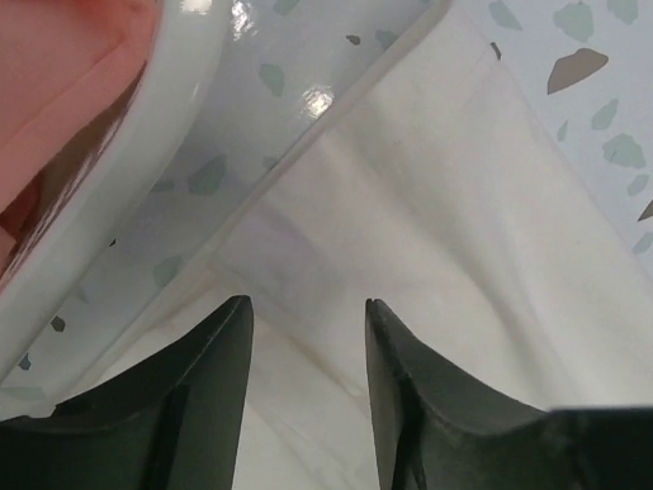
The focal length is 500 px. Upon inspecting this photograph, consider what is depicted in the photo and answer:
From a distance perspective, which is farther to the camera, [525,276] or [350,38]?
[525,276]

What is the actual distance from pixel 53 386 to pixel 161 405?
138 mm

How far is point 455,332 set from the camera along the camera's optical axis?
206 millimetres

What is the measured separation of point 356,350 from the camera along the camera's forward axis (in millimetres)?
203

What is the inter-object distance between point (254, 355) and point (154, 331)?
3.9 centimetres

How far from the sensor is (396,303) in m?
0.198

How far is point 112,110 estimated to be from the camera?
12.7 cm

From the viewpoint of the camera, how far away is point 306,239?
0.184 metres

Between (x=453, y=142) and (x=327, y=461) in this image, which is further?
(x=327, y=461)

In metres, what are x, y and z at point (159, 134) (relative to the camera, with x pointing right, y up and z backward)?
(-0.028, 0.019, -0.084)

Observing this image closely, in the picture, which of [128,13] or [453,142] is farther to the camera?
[453,142]

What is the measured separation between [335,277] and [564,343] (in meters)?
0.108

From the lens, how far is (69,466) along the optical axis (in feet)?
0.156

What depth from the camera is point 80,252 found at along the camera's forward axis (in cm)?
8.7

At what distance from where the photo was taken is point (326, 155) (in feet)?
0.579

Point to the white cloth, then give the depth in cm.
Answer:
(478, 210), 18.7 cm

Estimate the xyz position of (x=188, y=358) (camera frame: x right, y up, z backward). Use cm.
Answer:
(-2.7, -2.2, -9.6)

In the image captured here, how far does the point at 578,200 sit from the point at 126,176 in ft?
0.585
